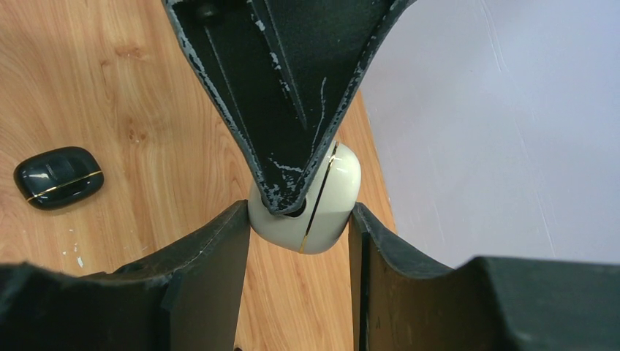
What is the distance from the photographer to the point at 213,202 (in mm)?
351

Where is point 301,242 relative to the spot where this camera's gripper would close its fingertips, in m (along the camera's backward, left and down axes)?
(0.019, -0.004, 0.010)

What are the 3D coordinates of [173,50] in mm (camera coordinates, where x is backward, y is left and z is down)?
(-359, 153, -141)

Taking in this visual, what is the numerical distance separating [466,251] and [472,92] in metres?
0.259

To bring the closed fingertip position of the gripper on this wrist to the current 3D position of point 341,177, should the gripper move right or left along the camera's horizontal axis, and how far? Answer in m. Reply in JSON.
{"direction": "right", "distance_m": 0.020}

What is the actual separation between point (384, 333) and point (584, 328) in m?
0.041

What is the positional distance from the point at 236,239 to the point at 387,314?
0.236 ft

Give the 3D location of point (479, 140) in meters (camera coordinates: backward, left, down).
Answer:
(-0.491, -0.272, -0.052)

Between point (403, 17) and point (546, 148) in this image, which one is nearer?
point (546, 148)

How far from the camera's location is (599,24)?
38.7 cm

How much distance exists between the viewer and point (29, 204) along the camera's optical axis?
24.2 cm

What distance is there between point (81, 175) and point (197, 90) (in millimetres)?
163

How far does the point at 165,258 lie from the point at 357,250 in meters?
0.060

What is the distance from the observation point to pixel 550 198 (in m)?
0.436

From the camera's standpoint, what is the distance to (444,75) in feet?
1.692

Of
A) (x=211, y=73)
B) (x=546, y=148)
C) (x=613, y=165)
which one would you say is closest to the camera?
(x=211, y=73)

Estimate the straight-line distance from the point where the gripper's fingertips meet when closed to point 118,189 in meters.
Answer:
0.217

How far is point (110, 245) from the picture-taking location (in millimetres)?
273

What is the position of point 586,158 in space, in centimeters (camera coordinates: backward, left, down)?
(-40.6, -36.5, -2.0)

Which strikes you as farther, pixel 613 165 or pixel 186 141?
pixel 613 165

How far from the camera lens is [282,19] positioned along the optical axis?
96 mm

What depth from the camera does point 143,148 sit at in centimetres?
31.1

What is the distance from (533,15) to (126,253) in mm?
576

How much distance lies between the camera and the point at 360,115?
0.602 m

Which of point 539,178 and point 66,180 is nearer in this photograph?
point 66,180

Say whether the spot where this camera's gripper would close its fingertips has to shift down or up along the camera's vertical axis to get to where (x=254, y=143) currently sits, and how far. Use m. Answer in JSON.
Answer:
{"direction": "up", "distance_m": 0.029}

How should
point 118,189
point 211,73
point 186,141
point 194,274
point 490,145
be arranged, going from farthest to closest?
point 490,145 > point 186,141 > point 118,189 > point 211,73 > point 194,274
